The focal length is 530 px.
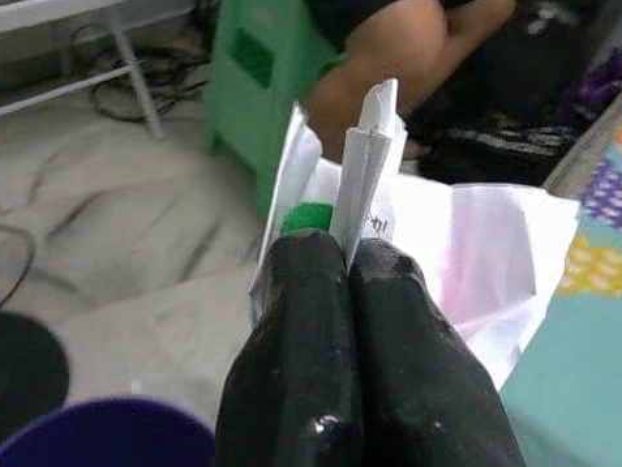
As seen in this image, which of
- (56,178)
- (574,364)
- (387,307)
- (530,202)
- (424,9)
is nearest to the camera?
(387,307)

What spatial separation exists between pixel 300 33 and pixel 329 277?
3.008 feet

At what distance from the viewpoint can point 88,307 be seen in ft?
3.117

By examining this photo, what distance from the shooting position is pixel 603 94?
129.3 cm

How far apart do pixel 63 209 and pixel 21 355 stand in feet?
1.136

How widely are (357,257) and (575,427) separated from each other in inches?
18.55

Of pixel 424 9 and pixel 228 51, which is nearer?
pixel 424 9

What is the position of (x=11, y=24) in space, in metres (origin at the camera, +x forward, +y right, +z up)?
(0.880, -0.508, 0.354)

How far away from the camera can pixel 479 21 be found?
1013 mm

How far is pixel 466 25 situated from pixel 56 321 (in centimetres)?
93.6

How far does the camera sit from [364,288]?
79mm

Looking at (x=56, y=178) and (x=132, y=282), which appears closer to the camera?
(x=132, y=282)

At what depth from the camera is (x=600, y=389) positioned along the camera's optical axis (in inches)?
19.81

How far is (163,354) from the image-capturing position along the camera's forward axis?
91.7 centimetres

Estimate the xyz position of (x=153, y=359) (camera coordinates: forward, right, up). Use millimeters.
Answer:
(907, -271, -216)

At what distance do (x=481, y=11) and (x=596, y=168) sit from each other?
0.409 meters

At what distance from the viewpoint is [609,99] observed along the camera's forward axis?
1296mm

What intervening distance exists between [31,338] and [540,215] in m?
0.930

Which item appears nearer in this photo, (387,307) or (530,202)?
(387,307)

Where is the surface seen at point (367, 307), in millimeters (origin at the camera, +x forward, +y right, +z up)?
(73, 8, -10)

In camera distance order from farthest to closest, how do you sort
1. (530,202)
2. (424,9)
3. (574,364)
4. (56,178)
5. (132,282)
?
(56,178) > (132,282) > (424,9) > (574,364) > (530,202)

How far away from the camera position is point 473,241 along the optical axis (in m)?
0.130

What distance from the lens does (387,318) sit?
6.9 cm
